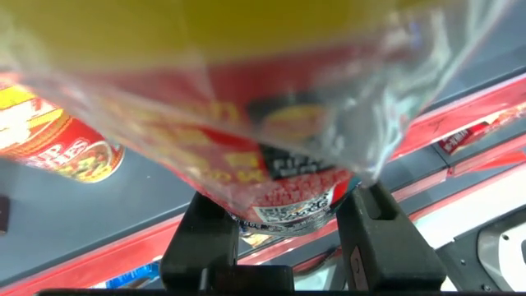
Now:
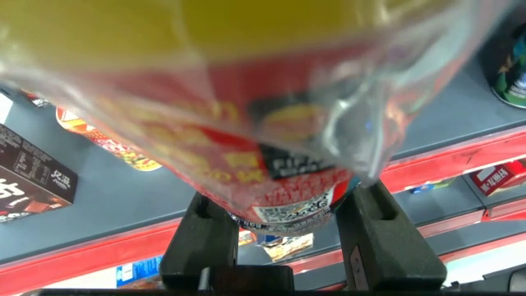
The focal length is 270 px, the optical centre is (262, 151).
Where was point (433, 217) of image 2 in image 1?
[403, 182]
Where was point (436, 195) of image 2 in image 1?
[404, 159]
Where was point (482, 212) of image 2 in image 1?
[446, 171]
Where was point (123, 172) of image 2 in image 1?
[65, 186]
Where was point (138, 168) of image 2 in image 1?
[82, 181]
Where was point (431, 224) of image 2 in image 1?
[403, 188]
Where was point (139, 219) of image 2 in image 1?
[91, 239]
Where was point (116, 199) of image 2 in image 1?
[60, 219]
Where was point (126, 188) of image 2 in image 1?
[72, 205]
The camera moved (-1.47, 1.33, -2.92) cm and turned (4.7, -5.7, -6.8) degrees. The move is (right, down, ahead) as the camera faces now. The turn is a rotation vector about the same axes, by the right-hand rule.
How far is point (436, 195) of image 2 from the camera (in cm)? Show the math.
Match in image 1: (404, 159)
Lens distortion: small
Corrected for the turn = (404, 159) rotated by (-4.7, 5.7, 6.8) degrees = (438, 202)
Shift in y = 202 - 195 = 7 px, too small to triangulate
Depth: about 65.5 cm
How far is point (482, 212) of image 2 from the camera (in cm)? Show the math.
Match in image 1: (446, 171)
Lens distortion: small
Corrected for the turn = (446, 171) rotated by (-4.7, 5.7, 6.8) degrees = (486, 221)
Shift in y = 221 - 212 = 9 px, too small to triangulate
Depth: about 65.6 cm
